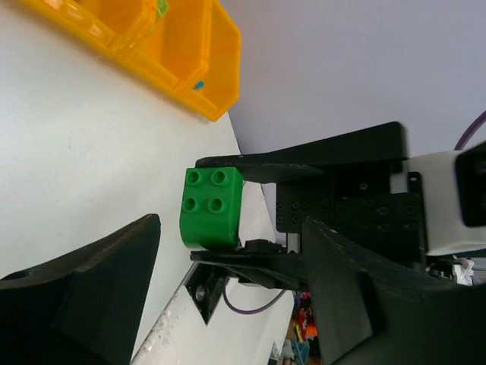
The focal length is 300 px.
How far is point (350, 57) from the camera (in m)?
0.580
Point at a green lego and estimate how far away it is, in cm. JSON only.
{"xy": [213, 190], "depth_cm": 17.2}
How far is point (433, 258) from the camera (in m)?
0.243
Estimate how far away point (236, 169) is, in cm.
17.5
